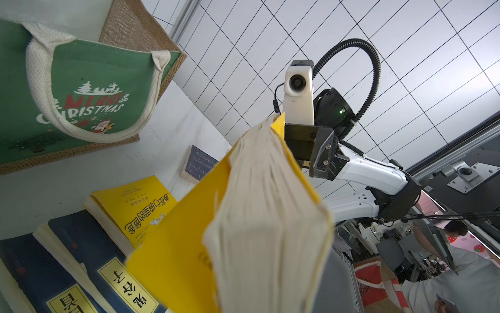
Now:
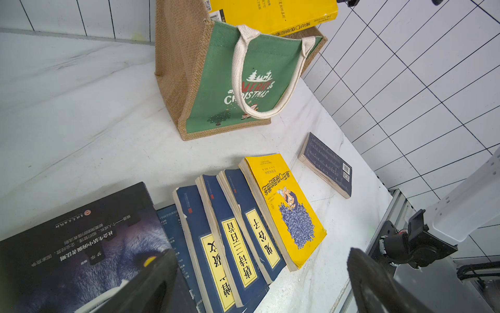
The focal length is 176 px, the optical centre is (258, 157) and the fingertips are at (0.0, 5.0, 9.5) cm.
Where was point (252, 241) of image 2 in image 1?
[110, 303]
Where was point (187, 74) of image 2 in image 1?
out of view
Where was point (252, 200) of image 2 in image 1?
[111, 247]
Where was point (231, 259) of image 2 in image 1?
out of view
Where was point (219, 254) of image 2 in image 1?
out of view
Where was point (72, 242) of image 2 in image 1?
out of view
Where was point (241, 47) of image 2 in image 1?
[39, 52]
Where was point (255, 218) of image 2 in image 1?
[116, 269]
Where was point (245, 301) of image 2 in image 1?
out of view
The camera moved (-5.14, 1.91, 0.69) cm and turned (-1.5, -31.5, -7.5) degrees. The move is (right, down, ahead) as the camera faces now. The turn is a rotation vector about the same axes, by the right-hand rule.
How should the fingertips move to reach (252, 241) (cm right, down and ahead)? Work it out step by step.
In image 1: (110, 303)
Lens distortion: small
Corrected for the turn = (110, 303) rotated by (1.5, 31.5, 7.5) degrees = (221, 252)
Parallax in x = 221 - 252 = -31 px
Pixels from centre = 221 - 258 = -37 px
Depth = (focal length * move right - pixels from centre * move ahead) / parallax = (176 * (-5.14) - (-37) * 0.69) / (-31) = (-904.64 - (-25.53)) / (-31) = -879.11 / (-31) = 28.4 cm
Right of the camera ≈ -1.0 cm
Down from the camera ≈ 12.7 cm
Offset = (right, down, depth) - fingertips = (-1.0, 12.7, 28.4) - (0.0, 5.0, 9.5) = (-1.0, 7.7, 18.9) cm
If I closed now, would that point be between the fingertips? no
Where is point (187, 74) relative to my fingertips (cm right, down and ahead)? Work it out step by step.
In image 1: out of view, so can't triangulate
Depth by eye ≈ 25.9 cm
Right of the camera ≈ -10.5 cm
Down from the camera ≈ -11.5 cm
Offset = (right, down, depth) - fingertips = (-10.5, -11.5, 25.9) - (0.0, 5.0, 9.5) = (-10.5, -16.5, 16.4) cm
If I closed now, would that point be between the fingertips? no
